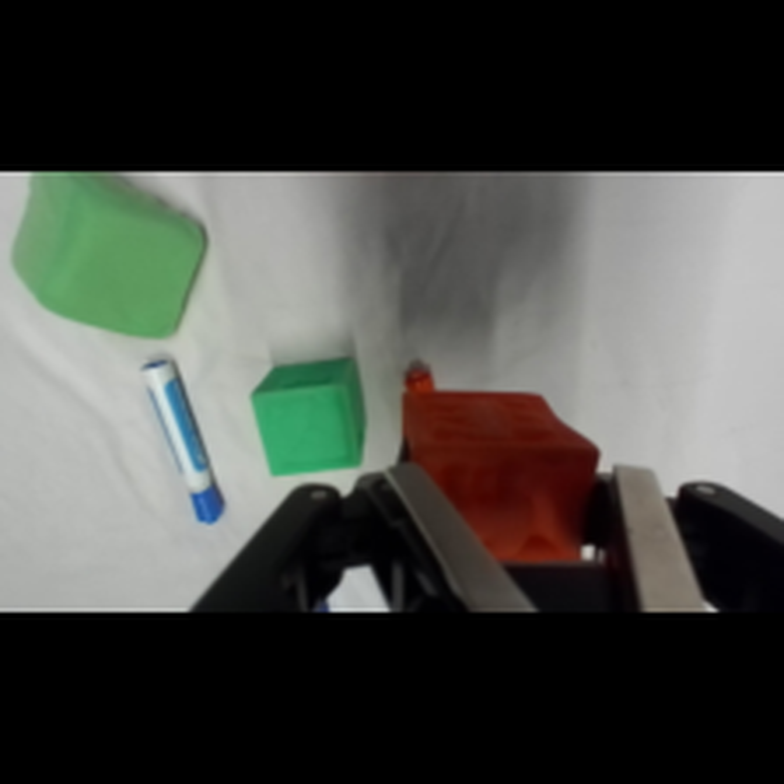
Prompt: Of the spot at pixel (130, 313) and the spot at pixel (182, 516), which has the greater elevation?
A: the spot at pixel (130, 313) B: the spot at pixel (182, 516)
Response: A

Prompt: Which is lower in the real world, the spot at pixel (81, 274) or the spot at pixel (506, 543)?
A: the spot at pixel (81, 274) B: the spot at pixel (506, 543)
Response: A

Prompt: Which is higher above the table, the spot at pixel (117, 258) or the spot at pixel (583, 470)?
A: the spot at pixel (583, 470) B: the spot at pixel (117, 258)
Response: A

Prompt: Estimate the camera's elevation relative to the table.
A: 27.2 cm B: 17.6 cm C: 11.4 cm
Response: A

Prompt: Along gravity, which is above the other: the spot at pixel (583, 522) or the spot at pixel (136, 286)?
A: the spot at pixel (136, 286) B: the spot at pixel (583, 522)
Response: B

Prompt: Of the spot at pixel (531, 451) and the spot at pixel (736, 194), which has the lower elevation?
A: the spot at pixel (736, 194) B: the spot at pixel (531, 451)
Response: A

